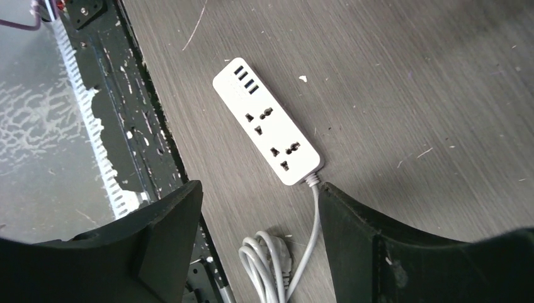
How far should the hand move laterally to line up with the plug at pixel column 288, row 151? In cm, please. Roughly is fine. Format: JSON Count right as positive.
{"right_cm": 3}
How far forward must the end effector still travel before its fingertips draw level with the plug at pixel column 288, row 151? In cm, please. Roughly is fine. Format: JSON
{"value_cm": 11}
